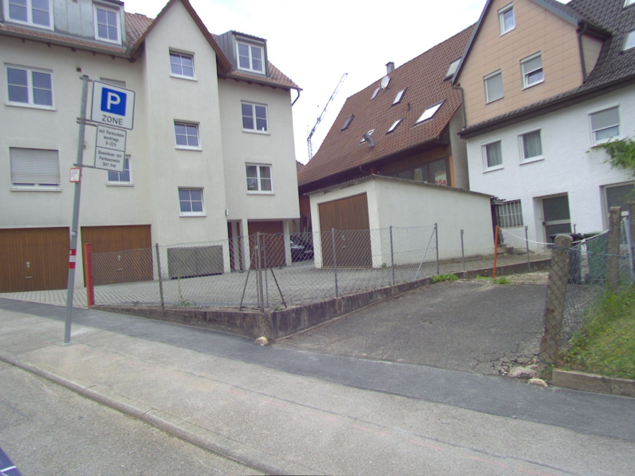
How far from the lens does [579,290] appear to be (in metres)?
6.30

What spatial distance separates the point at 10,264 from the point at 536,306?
1465 cm

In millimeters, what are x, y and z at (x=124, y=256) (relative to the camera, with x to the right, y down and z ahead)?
(-7255, 654, 14404)

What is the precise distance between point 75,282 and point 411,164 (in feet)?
50.2

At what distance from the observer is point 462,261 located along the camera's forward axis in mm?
10736

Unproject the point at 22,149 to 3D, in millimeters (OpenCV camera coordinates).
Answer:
(-9888, -2887, 12609)

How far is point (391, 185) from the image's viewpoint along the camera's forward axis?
11.2m

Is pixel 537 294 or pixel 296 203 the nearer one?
pixel 537 294

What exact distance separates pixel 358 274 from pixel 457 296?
10.4 ft

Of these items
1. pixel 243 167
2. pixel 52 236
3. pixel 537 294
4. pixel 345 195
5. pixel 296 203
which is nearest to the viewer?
pixel 537 294

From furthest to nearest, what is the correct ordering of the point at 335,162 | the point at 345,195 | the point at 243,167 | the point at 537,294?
the point at 335,162
the point at 243,167
the point at 345,195
the point at 537,294

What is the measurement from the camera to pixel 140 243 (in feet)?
48.5

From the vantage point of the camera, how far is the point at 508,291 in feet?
21.4

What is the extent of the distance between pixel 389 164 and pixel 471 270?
1266 cm

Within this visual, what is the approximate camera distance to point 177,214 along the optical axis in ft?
47.9

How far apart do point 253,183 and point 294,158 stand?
97.6 inches

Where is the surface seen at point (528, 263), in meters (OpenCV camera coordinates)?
(5.27, 0.64, 10.30)

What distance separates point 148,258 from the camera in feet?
48.9

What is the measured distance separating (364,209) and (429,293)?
15.7 ft

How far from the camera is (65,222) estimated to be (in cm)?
1318

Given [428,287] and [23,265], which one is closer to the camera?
[428,287]

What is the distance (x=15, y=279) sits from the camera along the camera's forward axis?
12349mm

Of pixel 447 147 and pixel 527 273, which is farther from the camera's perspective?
pixel 447 147
